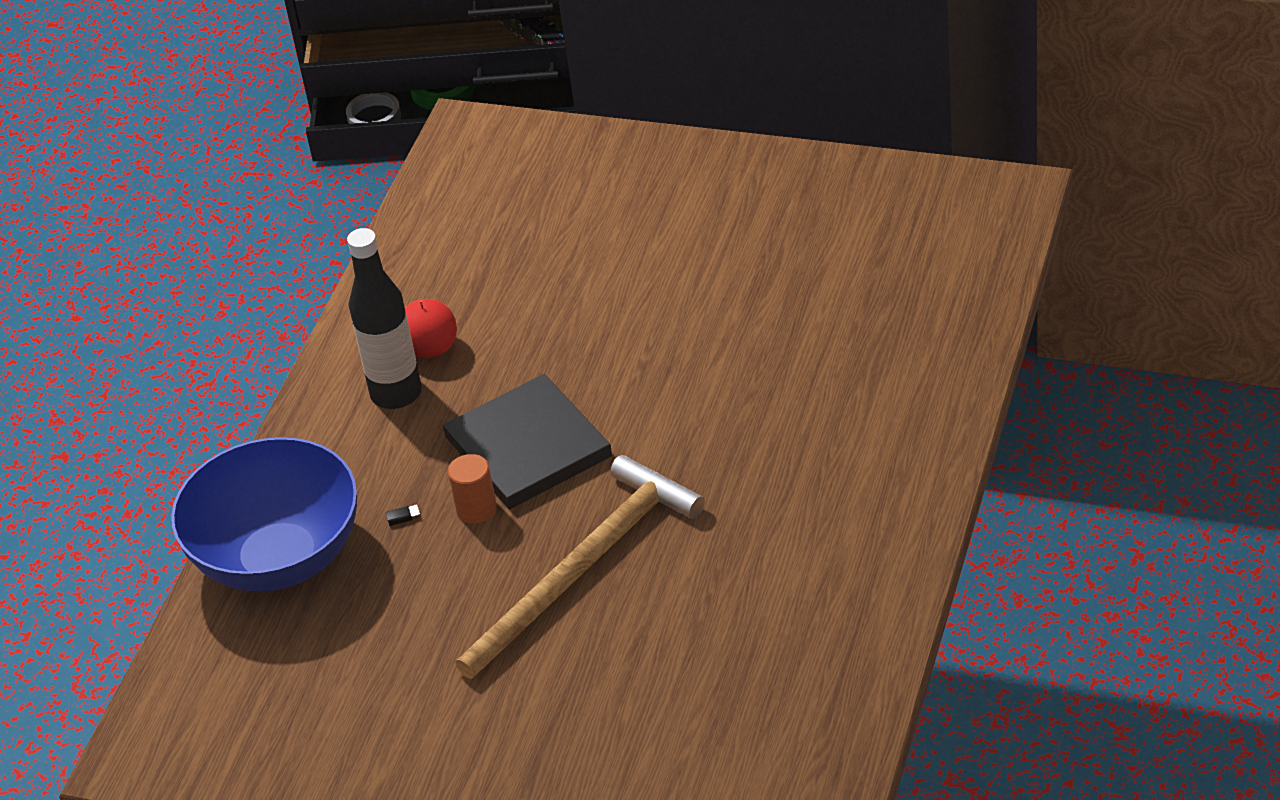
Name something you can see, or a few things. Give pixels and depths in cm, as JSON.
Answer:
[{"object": "bottle", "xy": [381, 327], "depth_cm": 306.3}, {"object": "hammer", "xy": [583, 556], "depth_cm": 292.6}]

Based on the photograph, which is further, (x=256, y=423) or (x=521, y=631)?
(x=256, y=423)

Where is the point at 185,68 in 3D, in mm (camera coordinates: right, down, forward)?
(-824, -601, 5060)

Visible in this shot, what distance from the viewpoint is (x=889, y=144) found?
12.152 feet

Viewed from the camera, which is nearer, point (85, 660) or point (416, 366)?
point (416, 366)

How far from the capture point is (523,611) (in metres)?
2.879

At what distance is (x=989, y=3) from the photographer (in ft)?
12.474

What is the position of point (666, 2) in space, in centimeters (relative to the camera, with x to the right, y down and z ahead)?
(3.5, -51.9, 364.6)

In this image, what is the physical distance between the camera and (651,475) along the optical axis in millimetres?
2997

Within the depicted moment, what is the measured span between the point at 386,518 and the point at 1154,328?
5.188 ft

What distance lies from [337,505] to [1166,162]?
150.4cm

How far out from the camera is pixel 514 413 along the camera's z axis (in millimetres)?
3095

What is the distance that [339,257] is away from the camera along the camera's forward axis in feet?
15.224

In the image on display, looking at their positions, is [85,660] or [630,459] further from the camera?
[85,660]

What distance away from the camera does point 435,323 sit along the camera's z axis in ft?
10.372

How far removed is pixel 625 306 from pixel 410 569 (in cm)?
45.2

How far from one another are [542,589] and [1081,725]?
1.159 metres

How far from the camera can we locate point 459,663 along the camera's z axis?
9.332ft
